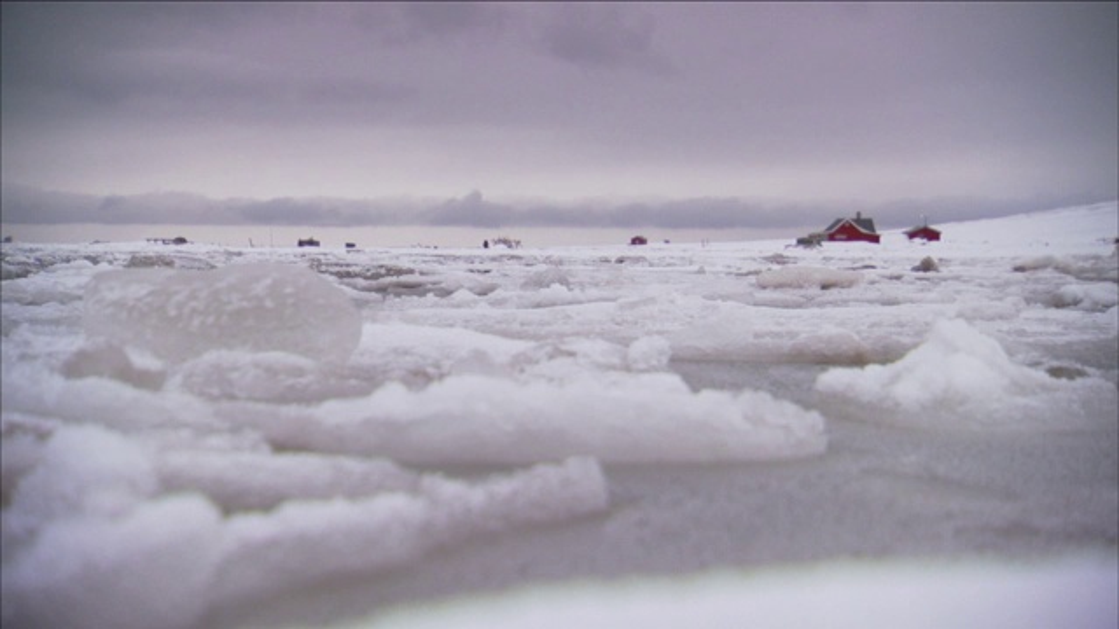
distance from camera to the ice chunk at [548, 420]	6ft
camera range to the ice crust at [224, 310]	8ft
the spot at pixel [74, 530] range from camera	5ft
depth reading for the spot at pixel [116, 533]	5ft
